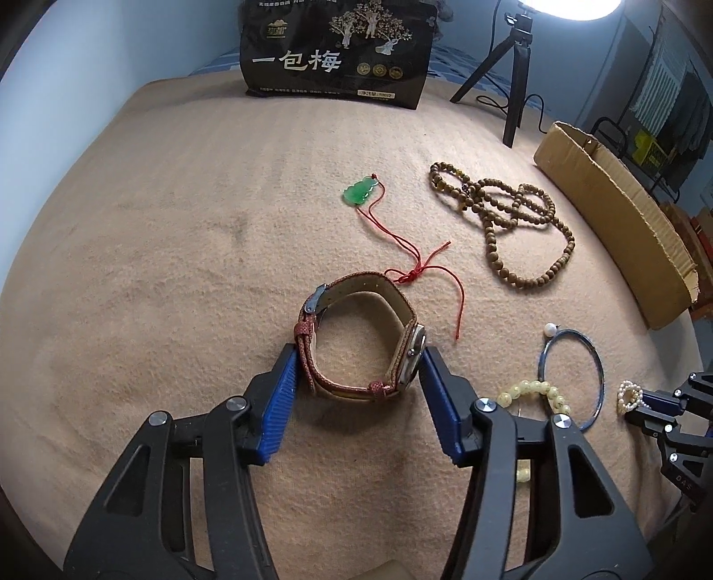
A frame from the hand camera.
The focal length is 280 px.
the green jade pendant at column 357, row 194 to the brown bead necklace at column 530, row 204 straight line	6.4 inches
